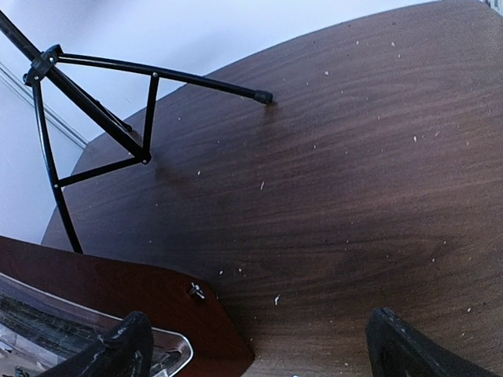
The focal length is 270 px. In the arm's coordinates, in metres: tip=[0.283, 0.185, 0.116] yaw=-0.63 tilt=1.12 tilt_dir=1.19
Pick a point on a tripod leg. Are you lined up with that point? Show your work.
Tripod leg: at (37, 89)
Going straight down, the gripper lands at: (330, 339)
Gap right in the image ≈ -0.257 m
Gap up in the image ≈ 0.247 m
Image right, in the arm's axes = (cos(yaw), sin(yaw)) = (cos(-0.63), sin(-0.63)) = (0.808, -0.589)
Image up, in the arm's axes = (-sin(yaw), cos(yaw)) = (0.589, 0.808)
Move = gap right × image right + gap up × image up = -0.257 × (0.808, -0.589) + 0.247 × (0.589, 0.808) = (-0.062, 0.351) m
New position = tip + move = (0.283, 0.185) + (-0.062, 0.351) = (0.221, 0.536) m
Distance to move = √((-0.062)² + 0.351²) = 0.356 m
Lined up (within 0.02 m)? 0.356 ≥ 0.02, so no
